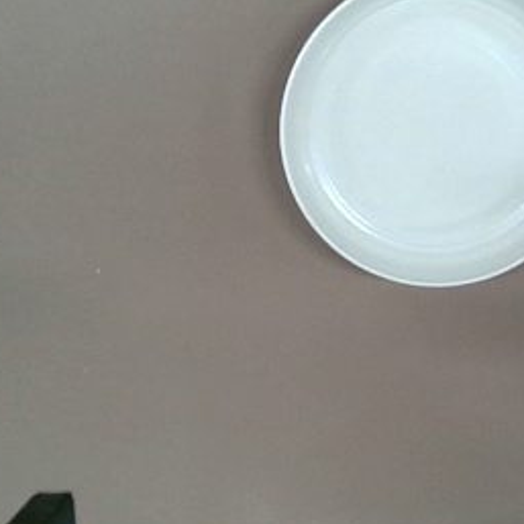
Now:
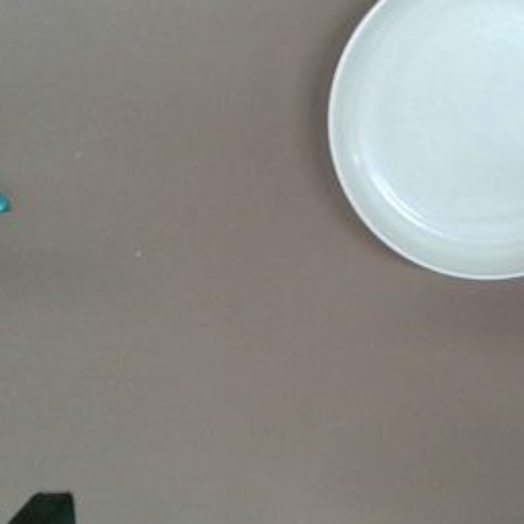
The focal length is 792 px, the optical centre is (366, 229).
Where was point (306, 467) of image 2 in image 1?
[271, 478]
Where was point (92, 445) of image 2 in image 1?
[58, 462]
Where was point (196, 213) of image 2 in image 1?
[154, 229]
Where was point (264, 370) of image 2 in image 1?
[226, 382]
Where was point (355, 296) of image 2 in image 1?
[313, 307]
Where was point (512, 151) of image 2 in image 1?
[461, 161]
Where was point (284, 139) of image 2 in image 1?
[238, 155]
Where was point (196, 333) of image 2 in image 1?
[158, 347]
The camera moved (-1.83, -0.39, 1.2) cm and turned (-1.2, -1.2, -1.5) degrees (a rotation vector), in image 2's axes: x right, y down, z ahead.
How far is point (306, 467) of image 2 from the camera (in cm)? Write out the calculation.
Match in image 1: (271, 478)
Lens distortion: small
With the camera's turn undone = (271, 478) rotated by (1.2, 1.2, 1.5) degrees = (282, 457)
Parallax in x = 282 − 306 = -24 px
Pixels from centre = 282 − 366 = -84 px
Depth = (focal length × move right − pixels from centre × move ahead) ÷ parallax = (792 × (-1.83) − (-84) × 1.2) ÷ (-24) = (-1449.36 − (-100.8)) ÷ (-24) = -1348.56 ÷ (-24) = 56.2 cm
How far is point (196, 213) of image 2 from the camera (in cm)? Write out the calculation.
Match in image 1: (154, 229)
Lens distortion: small
With the camera's turn undone = (154, 229) rotated by (1.2, 1.2, 1.5) degrees = (172, 207)
Parallax in x = 172 − 196 = -24 px
Pixels from centre = 172 − 366 = -194 px
Depth = (focal length × move right − pixels from centre × move ahead) ÷ parallax = (792 × (-1.83) − (-194) × 1.2) ÷ (-24) = (-1449.36 − (-232.8)) ÷ (-24) = -1216.56 ÷ (-24) = 50.7 cm
